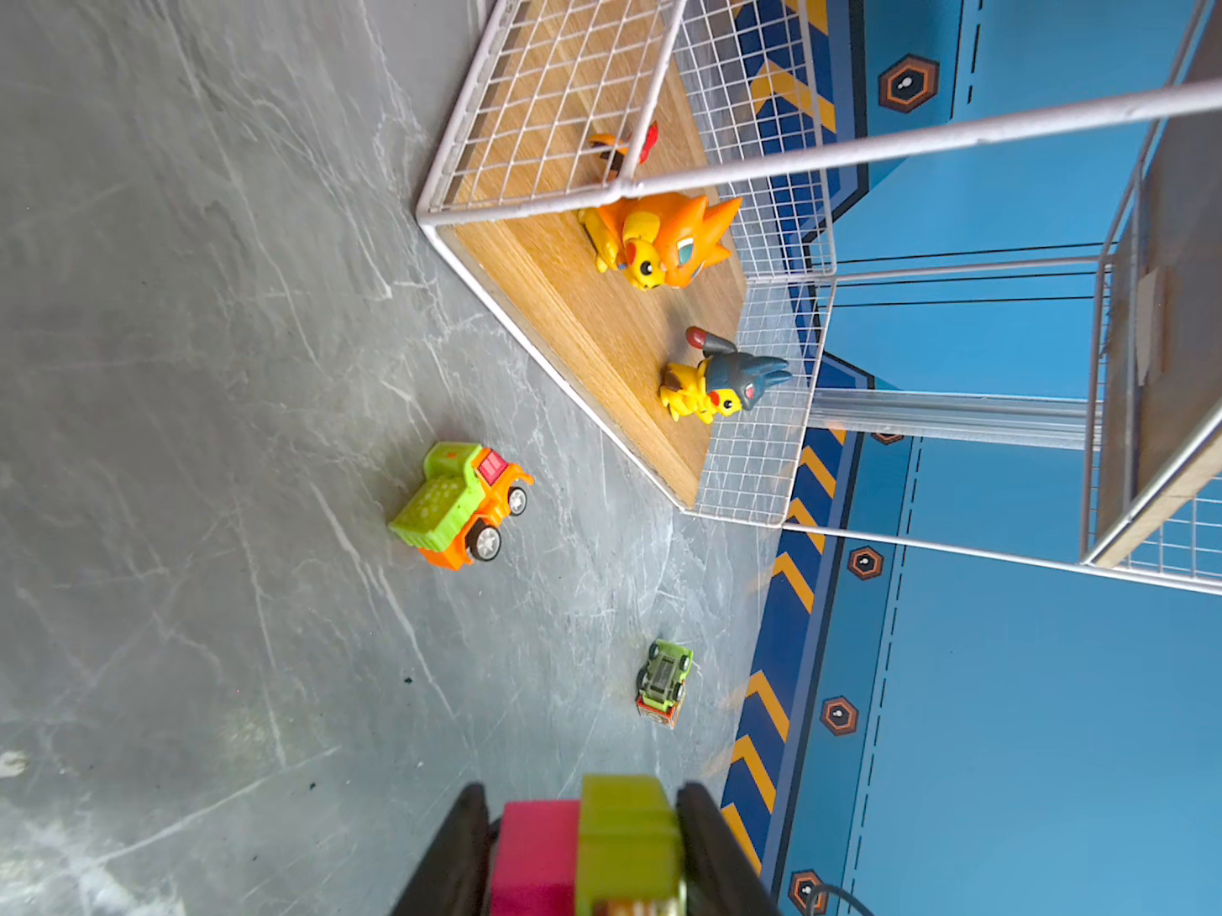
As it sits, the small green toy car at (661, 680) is 1 inch tall.
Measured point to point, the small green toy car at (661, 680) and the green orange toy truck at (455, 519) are 11 inches apart.
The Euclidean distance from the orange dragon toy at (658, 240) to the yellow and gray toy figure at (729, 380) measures 5 inches.
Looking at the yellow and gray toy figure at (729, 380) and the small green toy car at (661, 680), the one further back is the small green toy car.
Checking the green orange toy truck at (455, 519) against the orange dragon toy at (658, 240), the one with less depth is the green orange toy truck.
